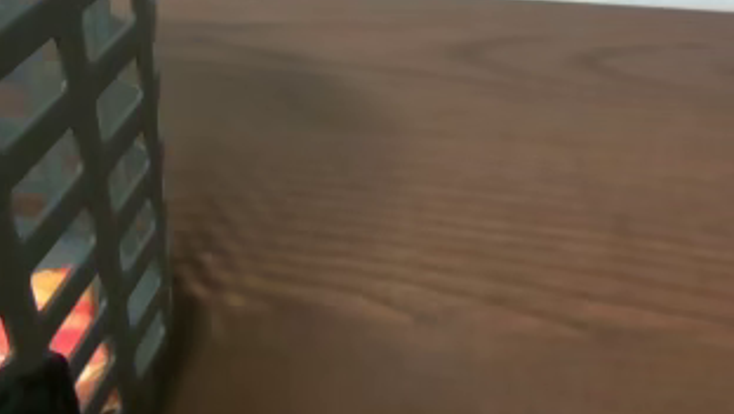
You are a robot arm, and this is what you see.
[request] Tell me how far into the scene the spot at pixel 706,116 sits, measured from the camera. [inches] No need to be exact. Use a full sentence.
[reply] Measured from the camera, the spot at pixel 706,116 is 18 in away.
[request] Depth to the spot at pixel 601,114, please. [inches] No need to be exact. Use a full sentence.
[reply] Looking through the camera, the spot at pixel 601,114 is about 18 in away.
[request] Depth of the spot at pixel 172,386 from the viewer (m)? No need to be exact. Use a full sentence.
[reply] The distance between the lens and the spot at pixel 172,386 is 0.31 m.
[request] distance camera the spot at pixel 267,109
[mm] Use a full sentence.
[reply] The spot at pixel 267,109 sits 471 mm from the camera.
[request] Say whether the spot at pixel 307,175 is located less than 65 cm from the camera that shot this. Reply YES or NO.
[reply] YES
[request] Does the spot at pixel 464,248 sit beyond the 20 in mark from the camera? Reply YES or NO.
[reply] NO
